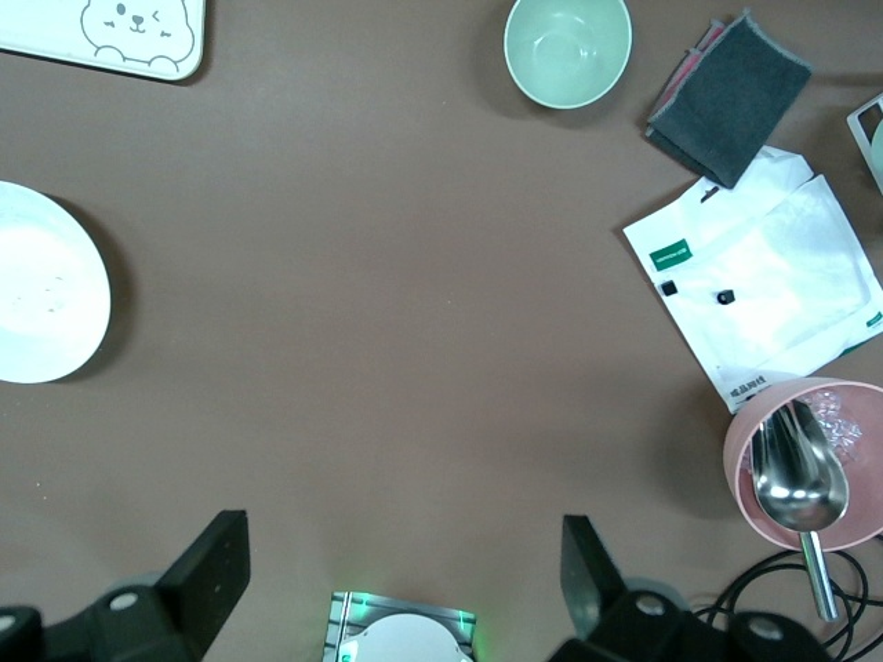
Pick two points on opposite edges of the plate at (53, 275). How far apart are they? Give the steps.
Physical span ≈ 19.7 cm
Edge pixels: (55, 203), (55, 378)
Apparent span = 378 - 203 = 175 px
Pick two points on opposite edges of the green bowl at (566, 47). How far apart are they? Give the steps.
Physical span ≈ 11.8 cm
Edge pixels: (505, 54), (628, 54)
Apparent span = 628 - 505 = 123 px
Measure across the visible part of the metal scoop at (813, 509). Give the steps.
Physical span ≈ 7.7 cm
Edge pixels: (784, 526), (848, 491)
Apparent span = √((848 - 784)² + (526 - 491)²) = 73 px
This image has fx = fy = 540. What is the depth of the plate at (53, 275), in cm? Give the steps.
Depth = focal length × physical span / apparent span = 540 × 19.7 / 175 = 60.8 cm
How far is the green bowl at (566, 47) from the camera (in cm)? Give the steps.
Depth = focal length × physical span / apparent span = 540 × 11.8 / 123 = 51.8 cm
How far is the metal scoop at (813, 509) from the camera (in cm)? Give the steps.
Depth = focal length × physical span / apparent span = 540 × 7.7 / 73 = 57.0 cm
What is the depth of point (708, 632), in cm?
10.4
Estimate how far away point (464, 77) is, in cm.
55.7
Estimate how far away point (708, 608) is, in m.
0.708
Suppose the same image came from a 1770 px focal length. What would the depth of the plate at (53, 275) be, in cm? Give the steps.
Depth = focal length × physical span / apparent span = 1770 × 19.7 / 175 = 199.3 cm
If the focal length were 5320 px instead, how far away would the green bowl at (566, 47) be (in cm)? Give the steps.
Depth = focal length × physical span / apparent span = 5320 × 11.8 / 123 = 510.4 cm
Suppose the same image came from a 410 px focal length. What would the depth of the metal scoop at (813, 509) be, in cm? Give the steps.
Depth = focal length × physical span / apparent span = 410 × 7.7 / 73 = 43.2 cm
